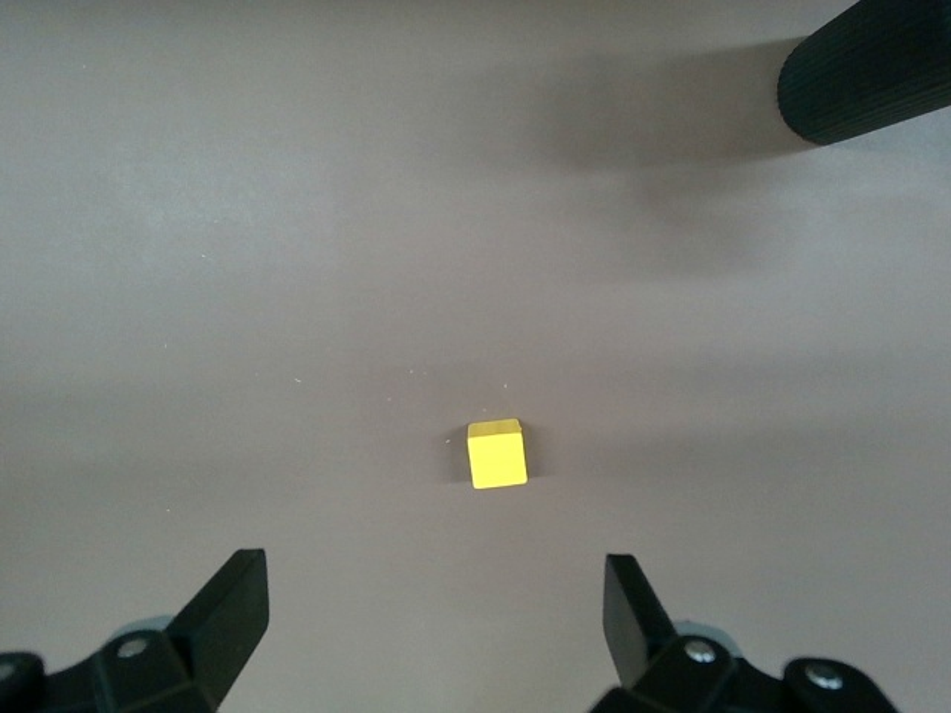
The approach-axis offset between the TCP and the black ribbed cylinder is 24.5 centimeters.
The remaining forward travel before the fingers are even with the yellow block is 34.7 centimeters.
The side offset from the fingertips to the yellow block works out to 3.0 centimeters right.
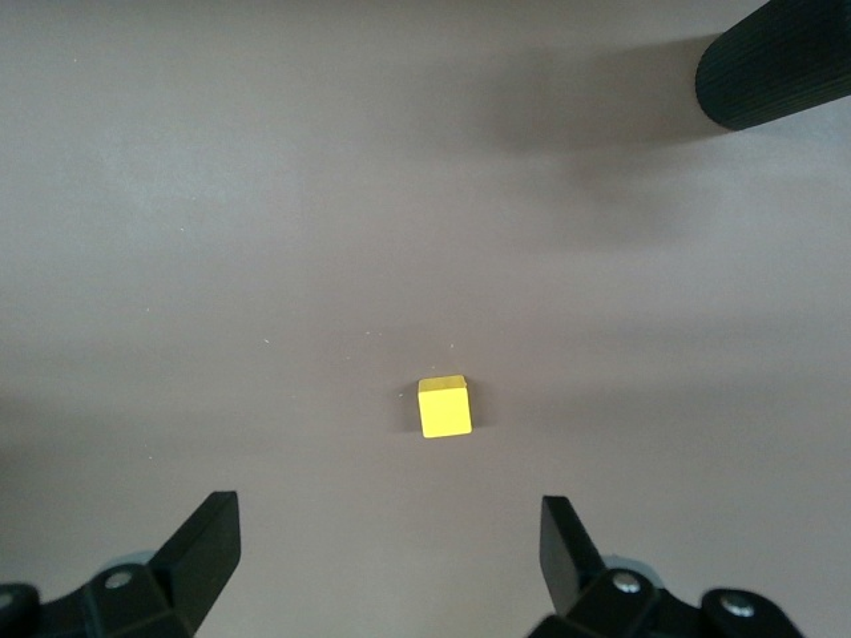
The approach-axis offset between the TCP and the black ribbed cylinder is 24.4 centimeters.
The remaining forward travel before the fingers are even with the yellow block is 34.7 centimeters.
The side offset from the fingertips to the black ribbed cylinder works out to 27.8 centimeters right.
